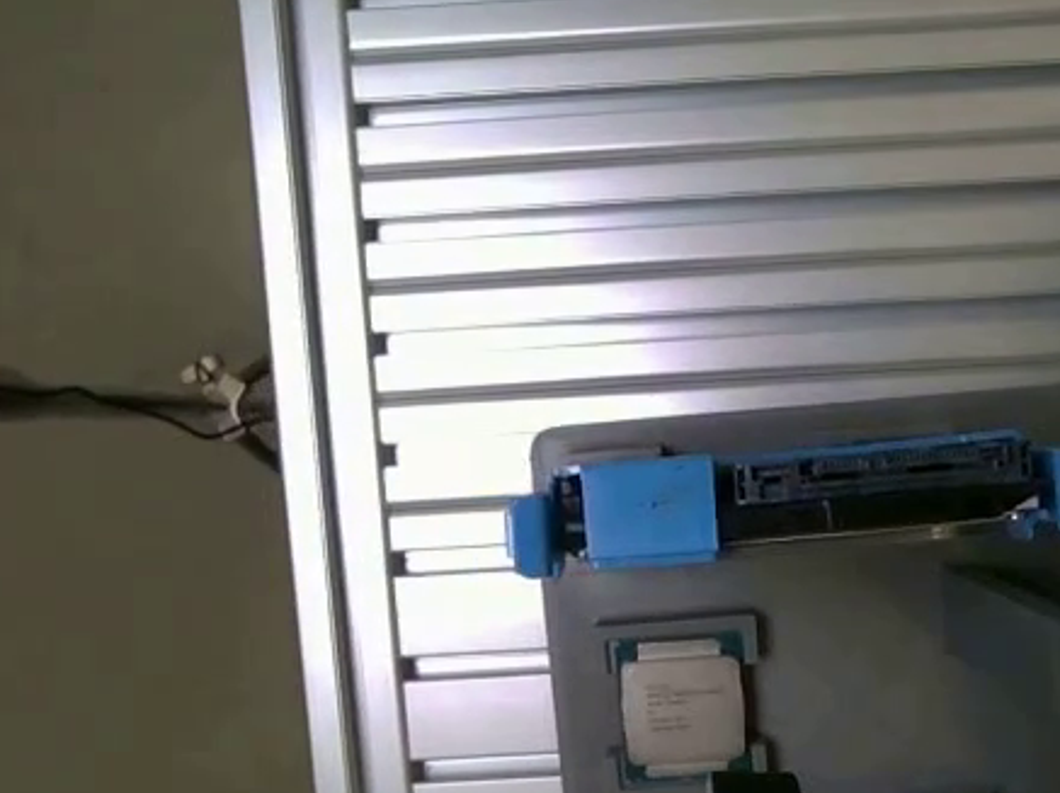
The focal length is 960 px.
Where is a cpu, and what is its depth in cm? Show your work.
Location: (682, 709)
Edge pixels: (677, 640), (688, 775)
Apparent size = sqrt((688 - 677)^2 + (775 - 640)^2) = 135 px
Physical size ≈ 4.8 cm
Distance = focal length * physical size / apparent size = 960 * 4.8 / 135 = 34.1 cm
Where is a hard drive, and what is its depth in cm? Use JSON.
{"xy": [799, 500], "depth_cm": 19.3}
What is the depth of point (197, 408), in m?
0.77
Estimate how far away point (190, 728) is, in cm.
122.3
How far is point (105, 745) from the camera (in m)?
1.23
